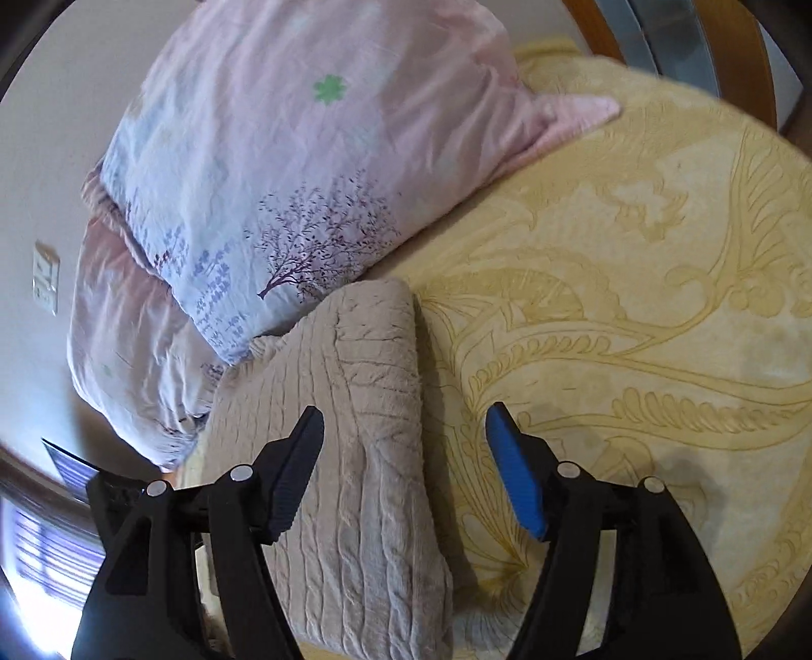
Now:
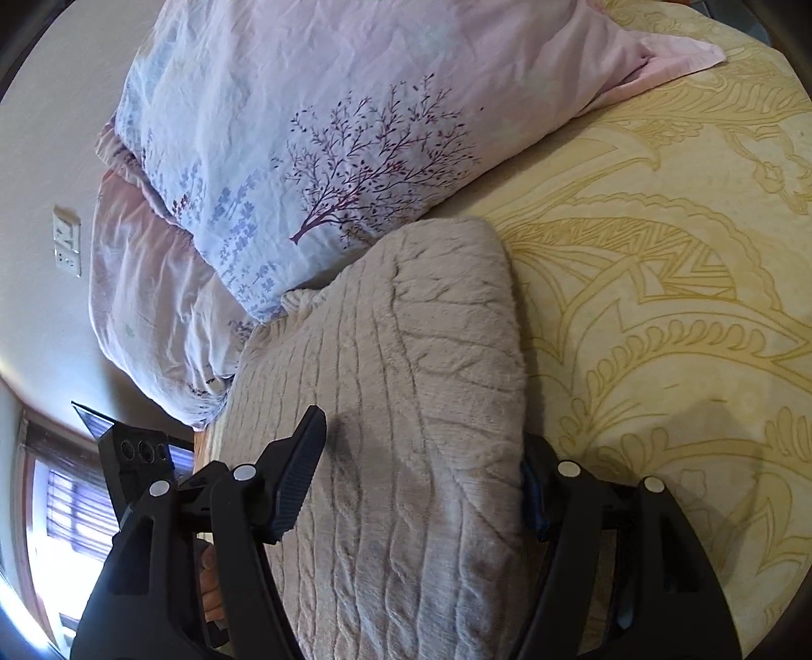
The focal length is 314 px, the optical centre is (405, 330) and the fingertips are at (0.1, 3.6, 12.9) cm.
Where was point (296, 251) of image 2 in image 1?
[262, 304]
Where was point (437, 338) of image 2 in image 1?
[362, 363]
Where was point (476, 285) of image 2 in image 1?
[388, 327]
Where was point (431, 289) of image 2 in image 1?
[359, 332]
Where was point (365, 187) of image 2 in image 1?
[315, 255]
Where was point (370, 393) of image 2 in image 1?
[321, 403]
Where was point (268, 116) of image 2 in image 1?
[242, 195]
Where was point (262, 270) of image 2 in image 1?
[233, 320]
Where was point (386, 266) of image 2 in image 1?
[331, 316]
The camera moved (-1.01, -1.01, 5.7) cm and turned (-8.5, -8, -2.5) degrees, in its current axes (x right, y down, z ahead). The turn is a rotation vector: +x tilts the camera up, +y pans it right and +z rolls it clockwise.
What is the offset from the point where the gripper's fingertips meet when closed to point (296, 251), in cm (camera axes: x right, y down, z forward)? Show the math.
Match in image 1: (262, 304)
Lens distortion: too large to triangulate
Depth ~ 21.4 cm
Right of the camera ~ -7.9 cm
Down from the camera ~ -5.8 cm
From the fingertips = (right, down, depth) - fingertips = (-7.9, -5.8, 21.4) - (0.1, 3.6, 12.9) = (-8.0, -9.4, 8.5) cm
Between the fingers? no
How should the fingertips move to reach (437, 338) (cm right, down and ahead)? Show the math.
Match in image 1: (362, 363)
Lens distortion: small
Without the rotation = (362, 363) rotated by (8.5, 8, 2.5) degrees = (406, 315)
Shift in x = 406 - 437 = -31 px
Pixels from centre = 406 - 405 = 1 px
Depth = (focal length * move right - pixels from centre * move ahead) / shift = (314 * (-1.01) - 1 * 5.7) / (-31) = (-317.14 - 5.7) / (-31) = -322.84 / (-31) = 10.4 cm
Right of the camera = (x - centre x) * depth / focal length = (437 - 405) * 10.4 / 314 = 1.1 cm
Down from the camera = (y - centre y) * depth / focal length = (338 - 330) * 10.4 / 314 = 0.3 cm
From the fingertips = (right, down, depth) - fingertips = (1.1, 0.3, 10.4) - (0.1, 3.6, 12.9) = (1.0, -3.3, -2.5) cm
Between the fingers? no
